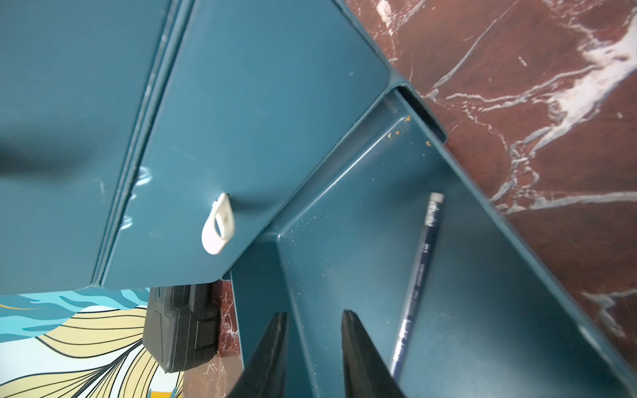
**Question:** How much farther forward along the gripper's axis is the dark pencil seen at (x=418, y=271) than the fingertips? [cm] Number only.
**Answer:** 4.5

**Question:** Is the dark pencil seen at (x=418, y=271) on the gripper's line, within 3 centimeters? Return a boolean.
**Answer:** false

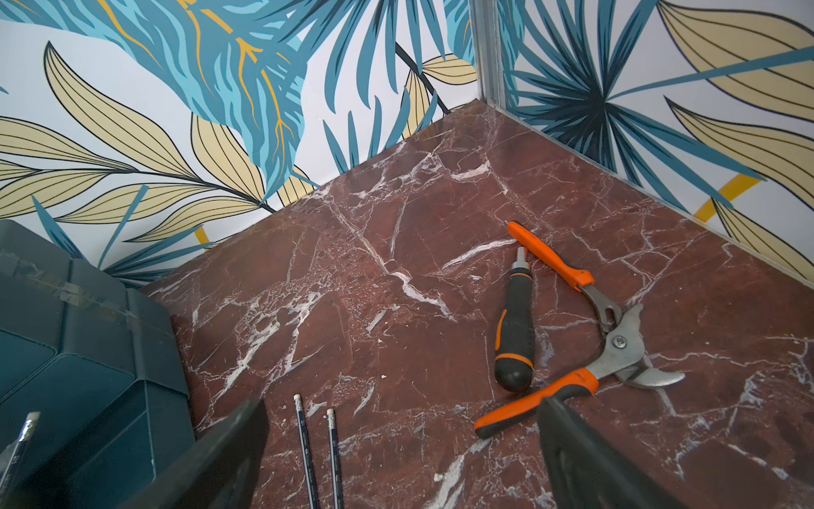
**Question:** How much farther forward along the gripper's axis is the screwdriver than the fingertips? [cm] Number only.
**Answer:** 14.3

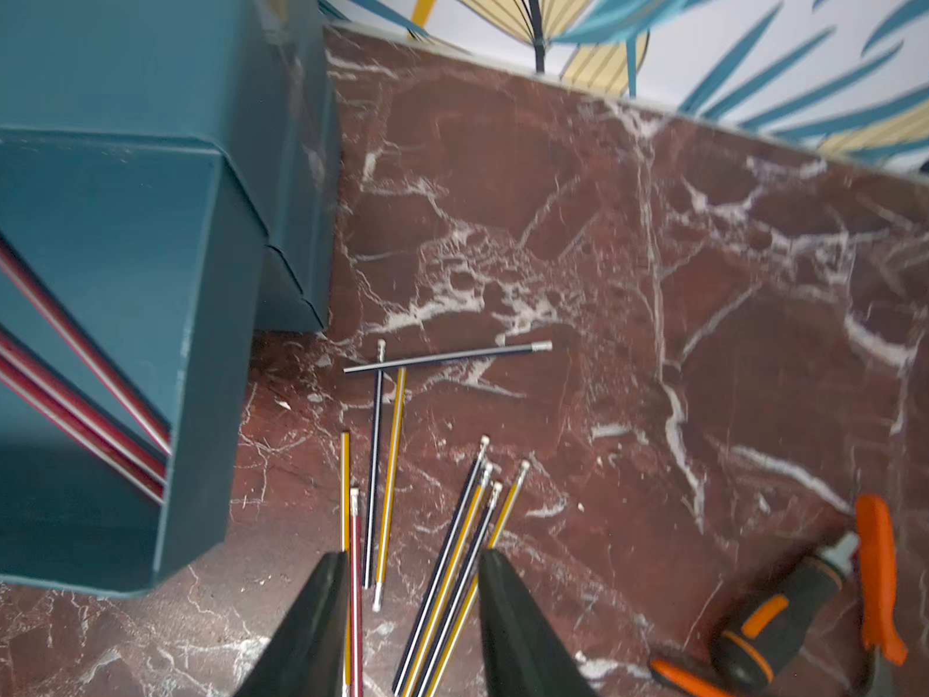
**Question:** How much farther forward along the gripper's axis is the orange-handled screwdriver seen at (x=772, y=616) than the fingertips? [cm] Number only.
**Answer:** 11.4

